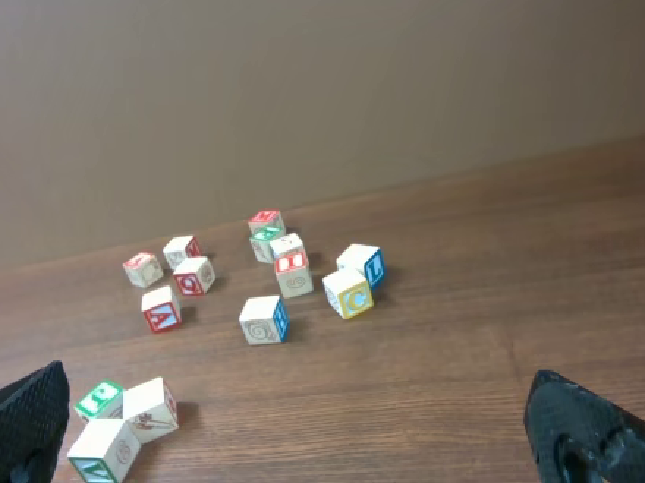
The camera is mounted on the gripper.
For the pale red-edged cube at (192, 275), the width is four centimetres.
Between the green-faced cube at (101, 403) and the pale red-edged cube at (192, 275), the nearer to the camera turns out to be the green-faced cube.
